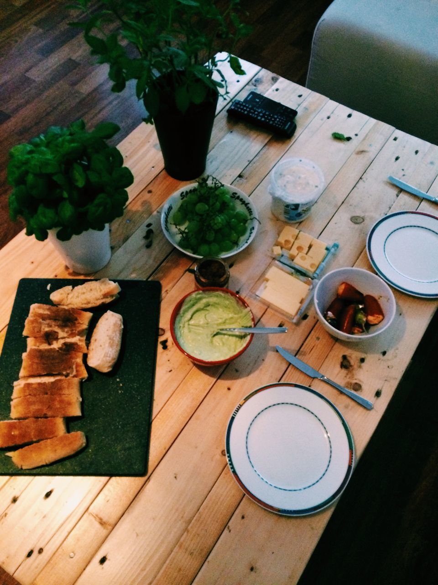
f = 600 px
Please work out how wide the white dinner plate near <289, 449> is. Answer: roughly 0.25 metres
Tell me how wide the clear plastic cheese tray near <295, 269> is. Answer: roughly 0.11 metres
Tell me the width of the red ceramic bowl near <198, 358> in the real world. Answer: roughly 0.16 metres
Ignore everything else; how wide is the white bowl of grapes near <209, 219>? Answer: roughly 0.21 metres
